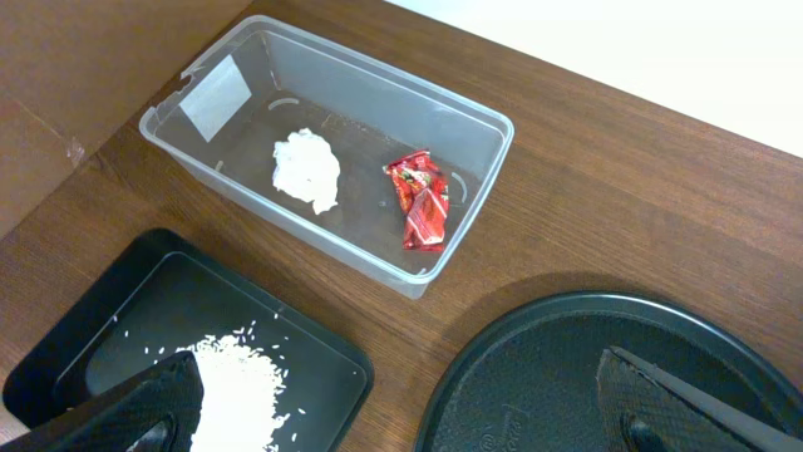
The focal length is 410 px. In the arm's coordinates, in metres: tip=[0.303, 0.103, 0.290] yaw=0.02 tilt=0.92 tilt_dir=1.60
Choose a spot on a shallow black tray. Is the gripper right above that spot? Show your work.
Shallow black tray: pixel (168, 296)
Where the gripper would land: (402, 413)
Offset right in the picture ≈ -0.233 m
Offset up in the picture ≈ 0.101 m
Picture right, in the arm's axes = (cos(yaw), sin(yaw)) = (cos(0.02), sin(0.02)) = (1.000, 0.020)
Picture up, in the arm's axes = (-sin(yaw), cos(yaw)) = (-0.020, 1.000)
Move = offset right × picture right + offset up × picture up = -0.233 × (1.000, 0.020) + 0.101 × (-0.020, 1.000) = (-0.235, 0.096) m
New position = tip + move = (0.303, 0.103) + (-0.235, 0.096) = (0.068, 0.199) m
Length of the move = √((-0.235)² + 0.096²) = 0.254 m
Lined up (within 0.02 m)? 0.254 ≥ 0.02, so no
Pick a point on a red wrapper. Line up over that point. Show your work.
Red wrapper: pixel (414, 171)
Where the gripper would land: (402, 413)
Offset right in the picture ≈ 0.010 m
Offset up in the picture ≈ 0.232 m
Picture right, in the arm's axes = (cos(yaw), sin(yaw)) = (cos(0.02), sin(0.02)) = (1.000, 0.020)
Picture up, in the arm's axes = (-sin(yaw), cos(yaw)) = (-0.020, 1.000)
Move = offset right × picture right + offset up × picture up = 0.010 × (1.000, 0.020) + 0.232 × (-0.020, 1.000) = (0.005, 0.232) m
New position = tip + move = (0.303, 0.103) + (0.005, 0.232) = (0.308, 0.335) m
Length of the move = √(0.005² + 0.232²) = 0.232 m
Lined up already (within 0.02 m)? 0.232 ≥ 0.02, so no
